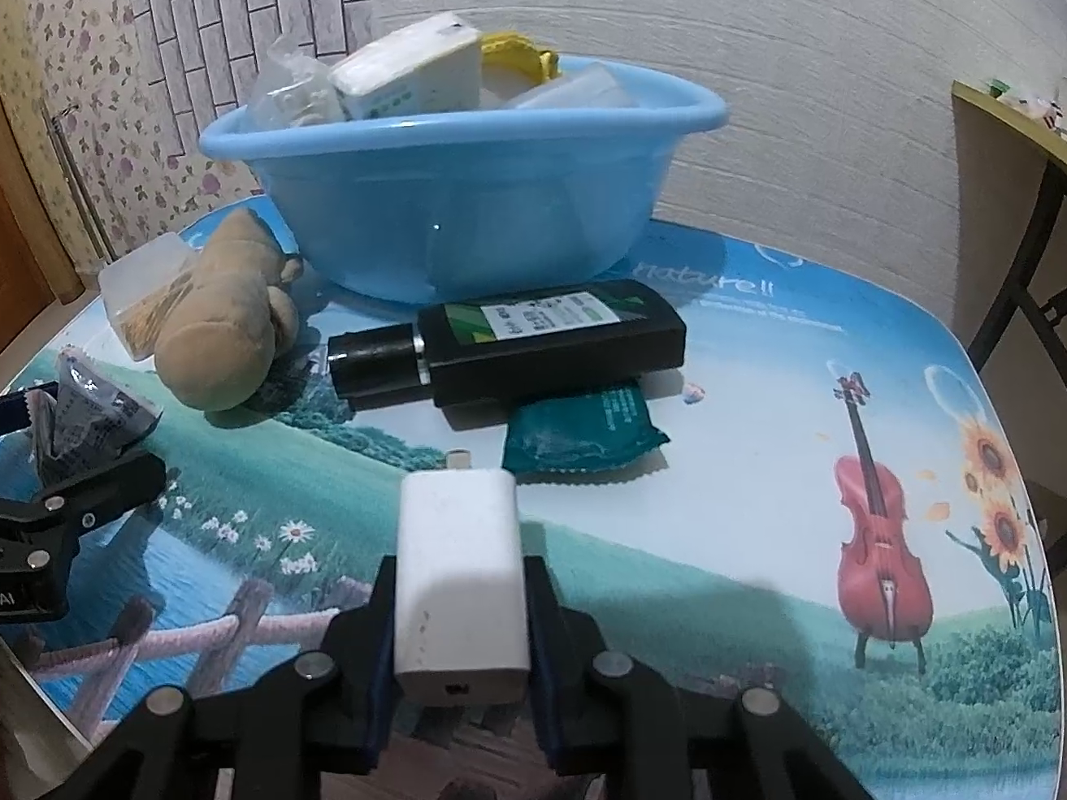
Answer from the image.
Suppose someone insists the white plug charger is not farther from the camera than the black bottle located at (535, 348). Are they wrong or right? Answer: right
Suppose both were swapped for identical balls at the same spots. Which ball would appear larger, the white plug charger or the green sachet located at (583, 433)? Answer: the white plug charger
